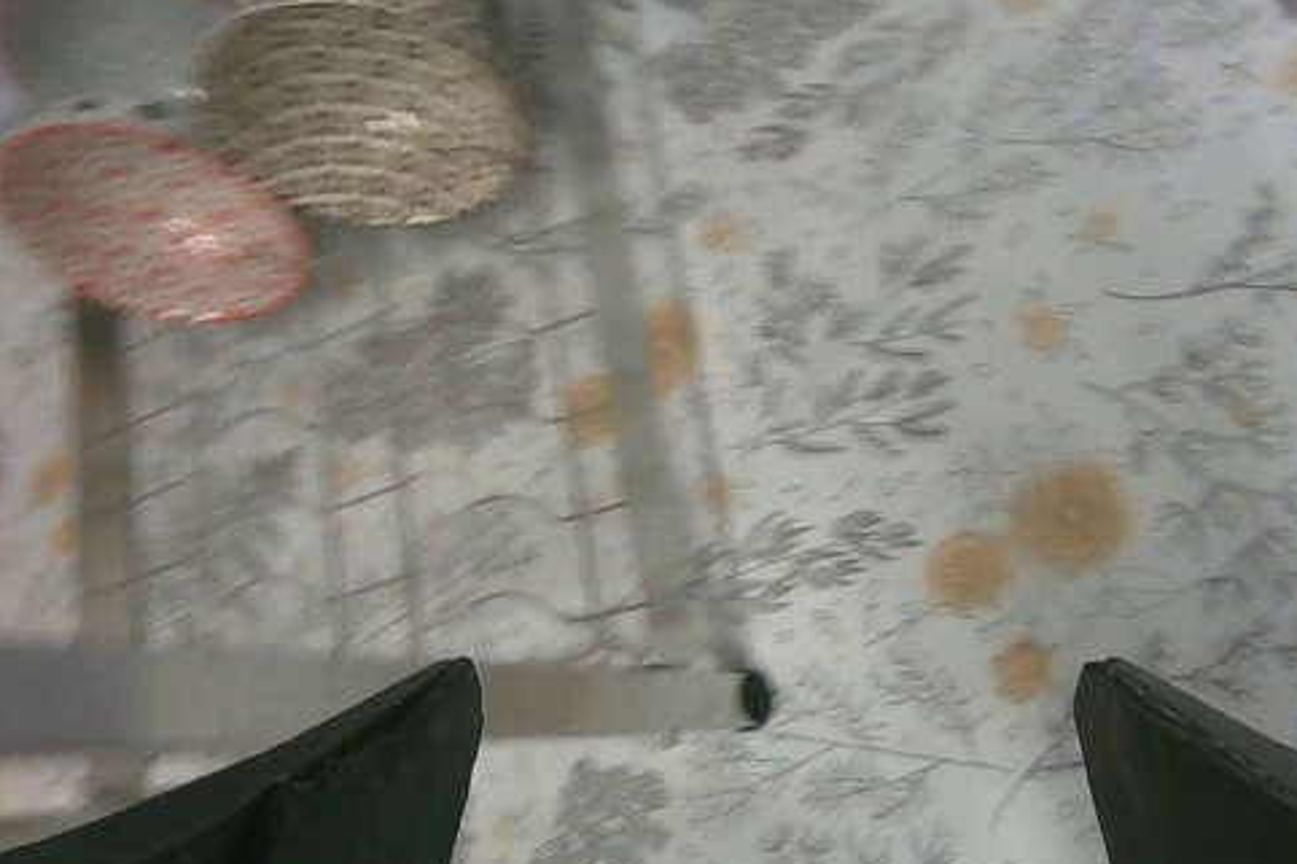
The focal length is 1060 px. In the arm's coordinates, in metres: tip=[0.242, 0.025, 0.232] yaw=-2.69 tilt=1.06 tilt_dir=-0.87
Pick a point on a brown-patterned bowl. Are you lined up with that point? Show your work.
Brown-patterned bowl: at (356, 95)
Going straight down, the gripper lands at: (1055, 662)
Error right in the picture ≈ -0.234 m
Error up in the picture ≈ 0.210 m
Picture right, in the arm's axes = (cos(yaw), sin(yaw)) = (cos(-2.69), sin(-2.69)) = (-0.900, -0.436)
Picture up, in the arm's axes = (-sin(yaw), cos(yaw)) = (0.436, -0.900)
Move = error right · picture right + error up · picture up = -0.234 · (-0.900, -0.436) + 0.210 · (0.436, -0.900) = (0.302, -0.087) m
New position = tip + move = (0.242, 0.025) + (0.302, -0.087) = (0.544, -0.062) m
Length of the move = √(0.302² + (-0.087)²) = 0.314 m
Lined up (within 0.02 m)? 0.314 ≥ 0.02, so no
